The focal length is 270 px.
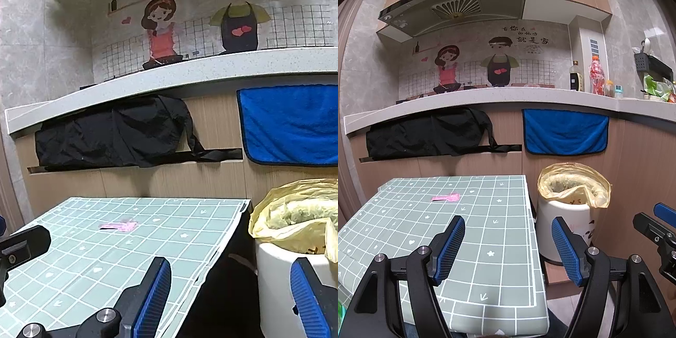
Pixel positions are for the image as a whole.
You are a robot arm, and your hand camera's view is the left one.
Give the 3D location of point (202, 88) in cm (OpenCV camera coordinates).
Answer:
(7.1, -18.5, 58.9)

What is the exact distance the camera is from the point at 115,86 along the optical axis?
0.670m

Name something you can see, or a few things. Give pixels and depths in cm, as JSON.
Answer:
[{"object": "bin", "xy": [279, 295], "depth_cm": 38.5}]

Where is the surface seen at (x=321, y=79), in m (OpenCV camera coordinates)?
(0.298, -0.191, 0.457)

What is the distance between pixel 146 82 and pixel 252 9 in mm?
707

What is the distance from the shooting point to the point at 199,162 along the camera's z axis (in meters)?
0.642

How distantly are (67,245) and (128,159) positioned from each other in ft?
0.859

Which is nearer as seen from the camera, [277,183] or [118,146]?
[277,183]

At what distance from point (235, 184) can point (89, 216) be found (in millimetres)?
389

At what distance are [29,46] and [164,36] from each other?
65.7cm

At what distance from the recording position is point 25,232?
15.0 centimetres

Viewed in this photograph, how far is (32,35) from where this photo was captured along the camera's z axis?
3.409ft

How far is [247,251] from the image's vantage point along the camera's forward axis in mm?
623

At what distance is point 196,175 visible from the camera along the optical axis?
653mm

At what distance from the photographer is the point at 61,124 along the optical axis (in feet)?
2.754

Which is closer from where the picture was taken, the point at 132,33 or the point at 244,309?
the point at 244,309

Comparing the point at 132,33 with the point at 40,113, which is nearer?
the point at 40,113

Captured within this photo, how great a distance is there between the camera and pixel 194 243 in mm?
456
